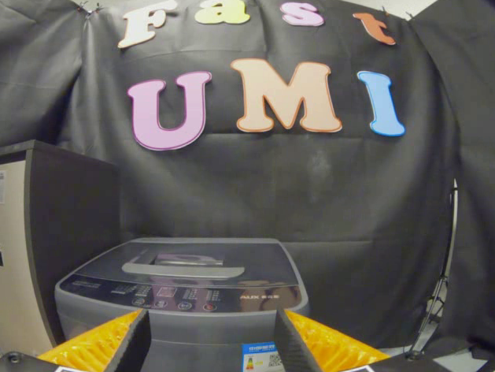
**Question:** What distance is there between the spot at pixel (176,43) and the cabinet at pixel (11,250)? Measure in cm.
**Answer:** 92.6 cm

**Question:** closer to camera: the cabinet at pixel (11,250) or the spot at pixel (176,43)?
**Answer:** the cabinet at pixel (11,250)

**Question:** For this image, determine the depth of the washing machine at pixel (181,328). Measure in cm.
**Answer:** 24.2 cm

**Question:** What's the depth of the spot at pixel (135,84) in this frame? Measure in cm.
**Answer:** 80.1 cm

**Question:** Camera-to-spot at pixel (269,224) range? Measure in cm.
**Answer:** 75.1 cm

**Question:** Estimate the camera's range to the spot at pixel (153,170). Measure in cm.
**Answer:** 77.3 cm

